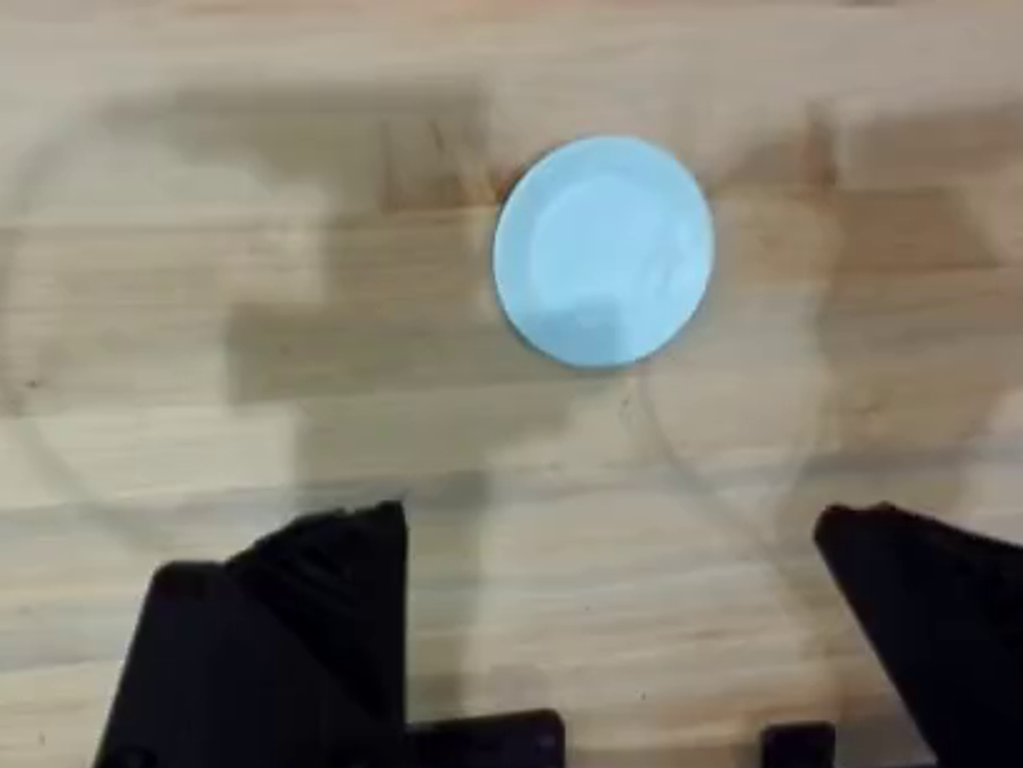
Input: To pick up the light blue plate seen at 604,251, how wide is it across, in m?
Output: 0.116 m
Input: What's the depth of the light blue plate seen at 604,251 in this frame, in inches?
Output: 18.2 in
